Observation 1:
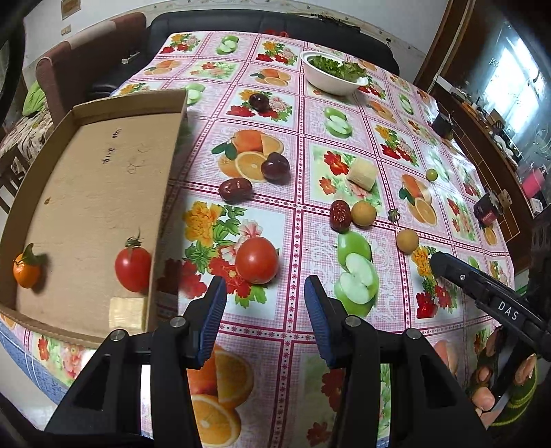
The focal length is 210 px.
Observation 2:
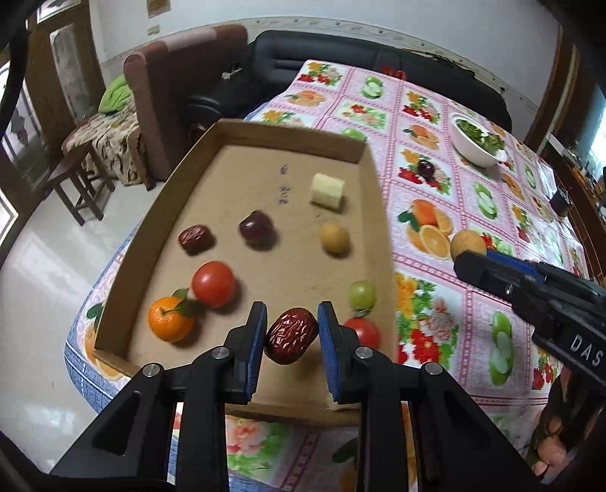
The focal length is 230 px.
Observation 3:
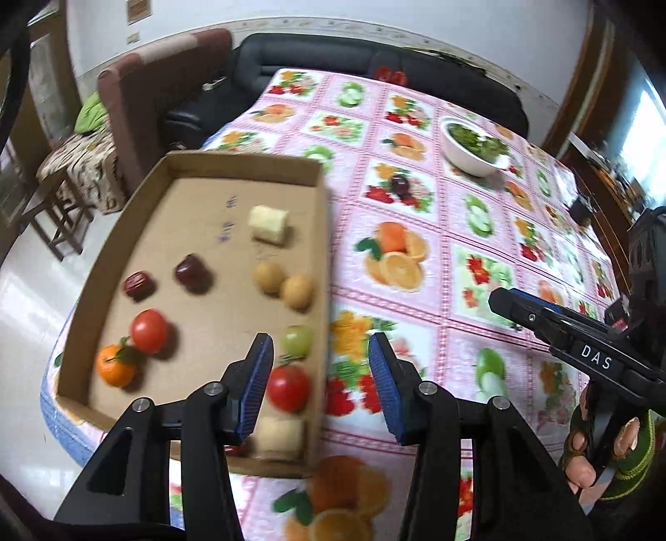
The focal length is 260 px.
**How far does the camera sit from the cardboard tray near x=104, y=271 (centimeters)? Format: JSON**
{"estimate_cm": 17.9}

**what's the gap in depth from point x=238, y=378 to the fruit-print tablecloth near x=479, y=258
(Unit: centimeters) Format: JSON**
{"estimate_cm": 18.8}

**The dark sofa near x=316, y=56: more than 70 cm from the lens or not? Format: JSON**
{"estimate": true}

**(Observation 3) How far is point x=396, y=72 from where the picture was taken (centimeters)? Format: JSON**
{"estimate_cm": 98.1}

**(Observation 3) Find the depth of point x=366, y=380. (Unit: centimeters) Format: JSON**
{"estimate_cm": 18.8}

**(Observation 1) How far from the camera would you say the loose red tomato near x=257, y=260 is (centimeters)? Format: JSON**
{"estimate_cm": 14.7}

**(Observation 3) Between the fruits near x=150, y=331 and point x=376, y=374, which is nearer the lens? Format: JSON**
{"estimate": "point x=376, y=374"}

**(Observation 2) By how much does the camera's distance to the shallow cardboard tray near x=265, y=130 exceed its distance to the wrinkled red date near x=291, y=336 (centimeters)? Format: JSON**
{"estimate_cm": 16.8}

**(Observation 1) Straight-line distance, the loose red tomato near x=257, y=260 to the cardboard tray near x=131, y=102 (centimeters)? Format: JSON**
{"estimate_cm": 28.4}

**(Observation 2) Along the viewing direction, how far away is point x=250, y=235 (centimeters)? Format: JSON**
{"estimate_cm": 19.3}

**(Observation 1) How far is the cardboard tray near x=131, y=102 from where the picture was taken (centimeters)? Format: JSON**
{"estimate_cm": 22.1}

